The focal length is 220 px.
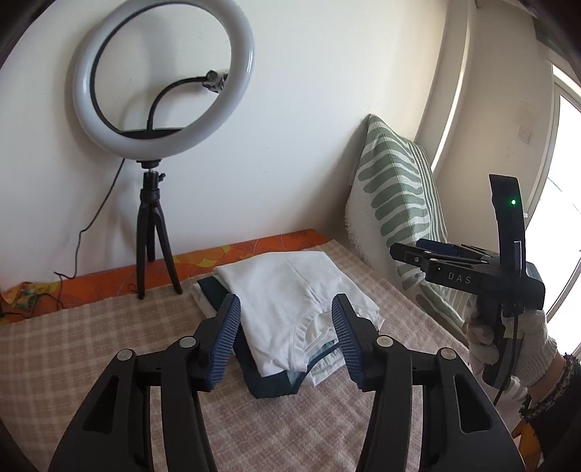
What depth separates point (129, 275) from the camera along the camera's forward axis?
316mm

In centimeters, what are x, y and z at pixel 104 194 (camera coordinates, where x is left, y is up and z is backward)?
(27.1, 6.9, -24.5)

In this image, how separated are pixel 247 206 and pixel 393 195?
0.377 metres

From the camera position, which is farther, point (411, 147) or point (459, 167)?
point (459, 167)

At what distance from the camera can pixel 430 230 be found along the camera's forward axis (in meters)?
0.708

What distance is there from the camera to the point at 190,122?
266mm

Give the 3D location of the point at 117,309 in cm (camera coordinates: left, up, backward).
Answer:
(25.3, -10.1, -25.2)

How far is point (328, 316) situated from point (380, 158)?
1.463 feet

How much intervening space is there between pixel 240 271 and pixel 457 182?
127.4 cm

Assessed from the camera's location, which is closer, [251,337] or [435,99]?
[251,337]

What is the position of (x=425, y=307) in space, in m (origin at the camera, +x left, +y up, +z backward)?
(-0.354, -0.169, -0.476)

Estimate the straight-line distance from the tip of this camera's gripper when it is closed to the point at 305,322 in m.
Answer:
0.171

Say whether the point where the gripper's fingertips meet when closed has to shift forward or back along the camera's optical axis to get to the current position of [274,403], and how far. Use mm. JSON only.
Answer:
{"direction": "forward", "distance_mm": 88}

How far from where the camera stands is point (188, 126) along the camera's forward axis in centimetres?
21.3

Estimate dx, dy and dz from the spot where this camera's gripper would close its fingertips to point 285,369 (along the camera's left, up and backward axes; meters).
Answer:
(0.002, -0.111, -0.095)

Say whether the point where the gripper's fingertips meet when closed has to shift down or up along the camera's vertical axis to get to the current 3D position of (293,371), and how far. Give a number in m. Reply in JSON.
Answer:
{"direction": "down", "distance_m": 0.118}

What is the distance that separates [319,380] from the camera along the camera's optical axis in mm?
254

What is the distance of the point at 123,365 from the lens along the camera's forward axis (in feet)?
0.178

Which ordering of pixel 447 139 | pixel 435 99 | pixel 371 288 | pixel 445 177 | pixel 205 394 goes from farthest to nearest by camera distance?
pixel 445 177, pixel 447 139, pixel 435 99, pixel 371 288, pixel 205 394

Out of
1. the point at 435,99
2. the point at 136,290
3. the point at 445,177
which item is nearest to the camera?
the point at 136,290

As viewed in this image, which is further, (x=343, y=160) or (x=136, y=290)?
(x=343, y=160)

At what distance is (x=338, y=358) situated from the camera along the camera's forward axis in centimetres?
28.9

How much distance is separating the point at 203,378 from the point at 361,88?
0.623 meters

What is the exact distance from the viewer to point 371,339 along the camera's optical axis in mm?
78

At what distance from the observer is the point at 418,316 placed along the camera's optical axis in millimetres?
417

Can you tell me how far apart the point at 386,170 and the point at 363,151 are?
0.082 metres

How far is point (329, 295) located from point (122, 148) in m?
0.356
